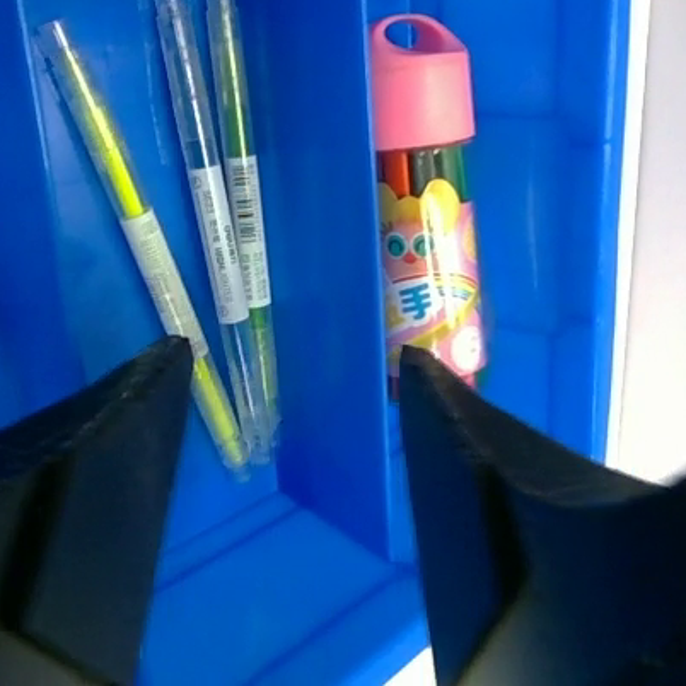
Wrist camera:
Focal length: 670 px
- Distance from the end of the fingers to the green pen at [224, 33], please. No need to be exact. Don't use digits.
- one hundred millimetres
